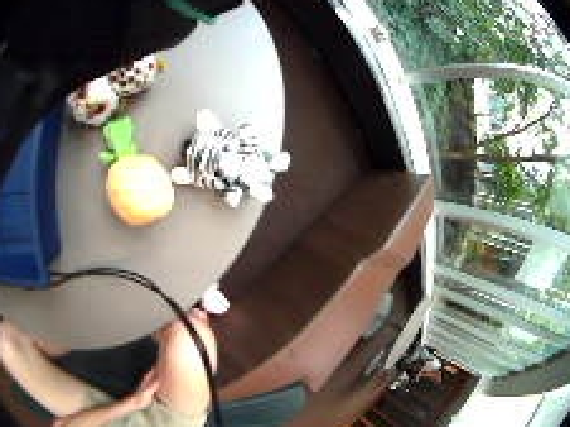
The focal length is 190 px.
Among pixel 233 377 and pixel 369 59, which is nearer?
pixel 233 377

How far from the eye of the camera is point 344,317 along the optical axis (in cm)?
75.7

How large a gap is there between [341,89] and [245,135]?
1079mm

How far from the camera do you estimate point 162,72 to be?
235 millimetres

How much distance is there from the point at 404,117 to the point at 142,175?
1.264 m

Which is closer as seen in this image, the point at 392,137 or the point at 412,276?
the point at 392,137

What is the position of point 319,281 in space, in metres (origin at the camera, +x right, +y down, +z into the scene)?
(0.144, 0.285, 0.765)

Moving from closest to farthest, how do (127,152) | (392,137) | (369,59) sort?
(127,152)
(369,59)
(392,137)

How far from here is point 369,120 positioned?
3.544ft

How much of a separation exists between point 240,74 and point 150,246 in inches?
14.14

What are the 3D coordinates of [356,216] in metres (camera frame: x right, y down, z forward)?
(0.374, 0.012, 0.958)

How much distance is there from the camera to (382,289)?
911mm

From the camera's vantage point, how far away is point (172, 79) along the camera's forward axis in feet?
0.818

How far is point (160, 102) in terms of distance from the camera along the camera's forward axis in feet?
0.817

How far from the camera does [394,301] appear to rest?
243.5 cm

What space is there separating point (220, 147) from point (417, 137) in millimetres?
1422

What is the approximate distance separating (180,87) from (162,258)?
1.002ft

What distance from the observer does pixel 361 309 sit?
0.835 meters

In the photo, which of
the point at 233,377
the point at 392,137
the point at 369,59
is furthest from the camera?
the point at 392,137

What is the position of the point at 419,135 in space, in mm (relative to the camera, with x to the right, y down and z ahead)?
(990, -578, 1158)

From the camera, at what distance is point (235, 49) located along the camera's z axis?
0.290m

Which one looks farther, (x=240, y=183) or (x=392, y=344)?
(x=392, y=344)

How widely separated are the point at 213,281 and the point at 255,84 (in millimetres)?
407
